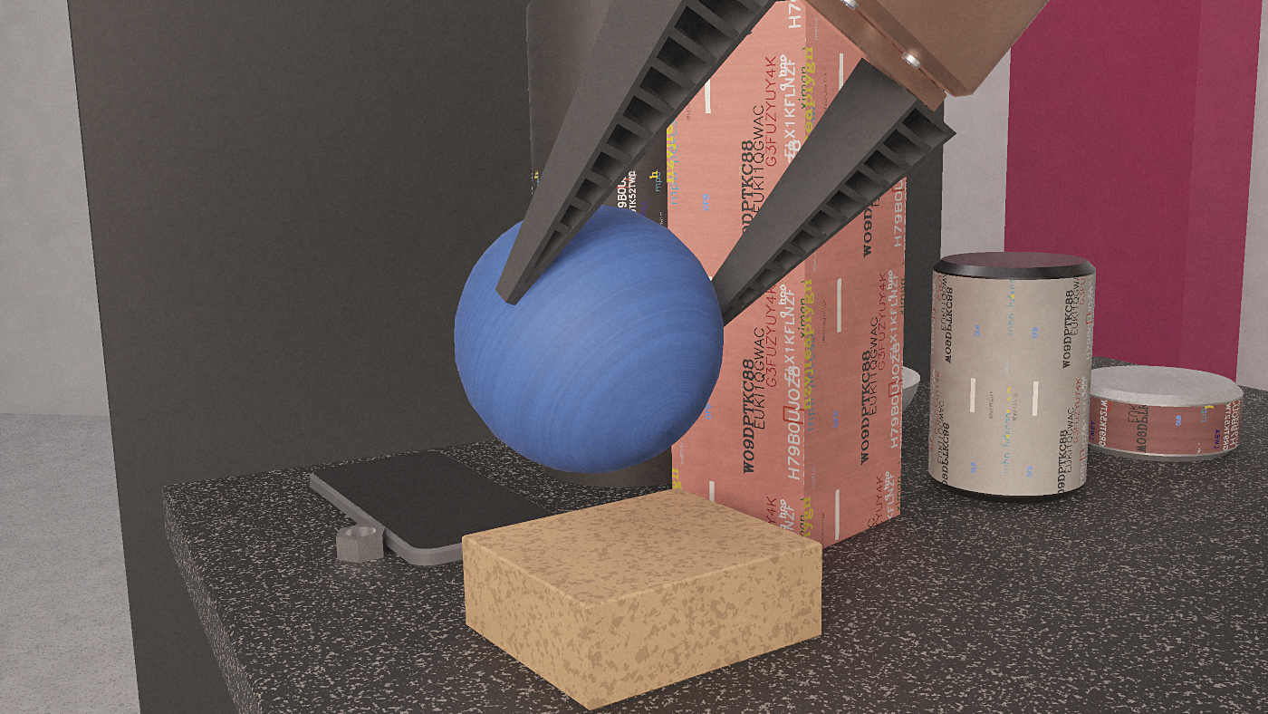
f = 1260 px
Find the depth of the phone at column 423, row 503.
about 57.9 cm

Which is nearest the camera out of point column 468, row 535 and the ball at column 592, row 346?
the ball at column 592, row 346

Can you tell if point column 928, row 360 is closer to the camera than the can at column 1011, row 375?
no

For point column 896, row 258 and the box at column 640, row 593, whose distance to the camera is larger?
point column 896, row 258

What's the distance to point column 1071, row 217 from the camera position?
about 277.5 cm

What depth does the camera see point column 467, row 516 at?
about 55.8 cm

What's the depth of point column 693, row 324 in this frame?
about 29.2 cm

